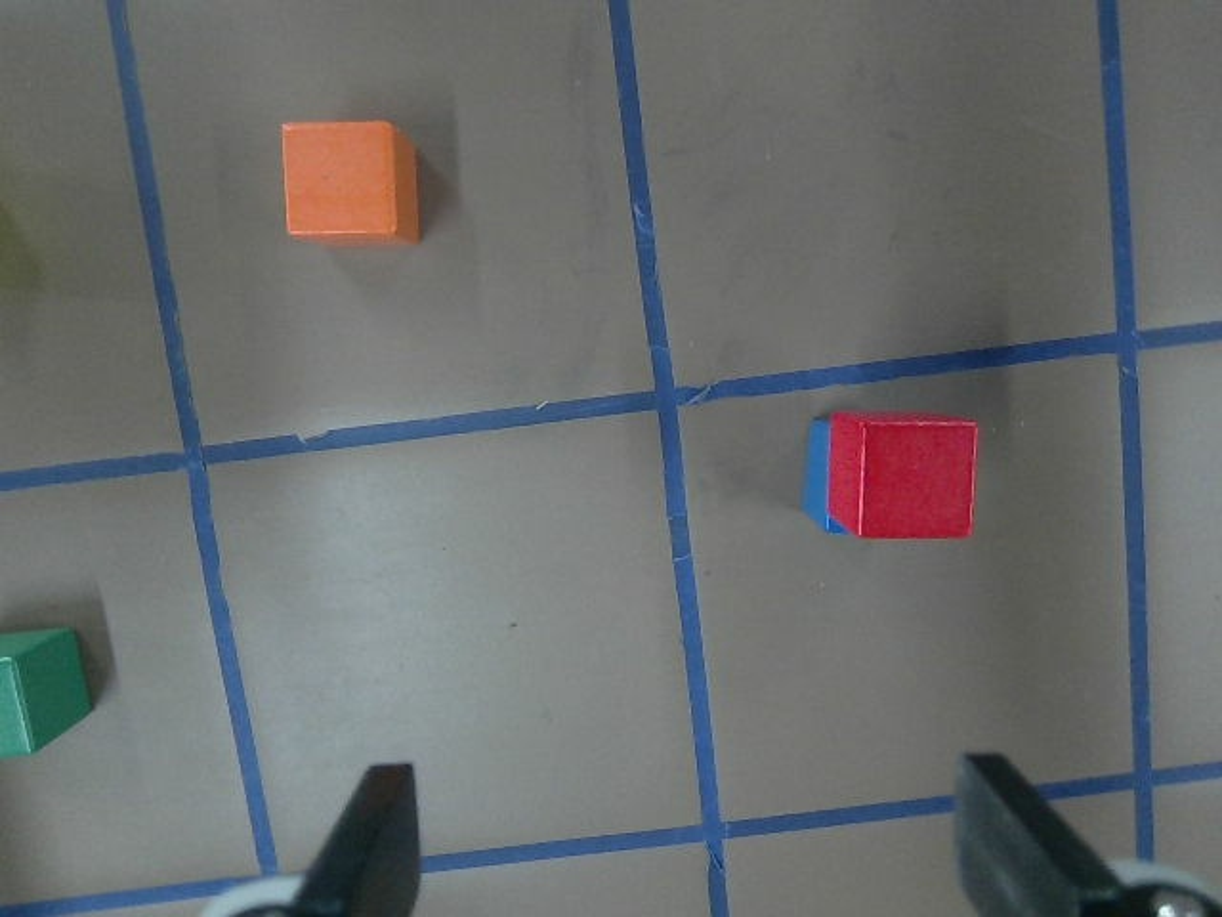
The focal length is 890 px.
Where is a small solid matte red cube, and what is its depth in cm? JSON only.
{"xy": [902, 469], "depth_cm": 36.6}
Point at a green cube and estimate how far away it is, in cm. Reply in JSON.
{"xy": [44, 696], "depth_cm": 44.1}
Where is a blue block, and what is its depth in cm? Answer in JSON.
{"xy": [821, 430], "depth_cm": 43.4}
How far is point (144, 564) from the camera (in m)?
0.465
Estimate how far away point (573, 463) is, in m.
0.459
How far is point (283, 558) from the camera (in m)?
0.465
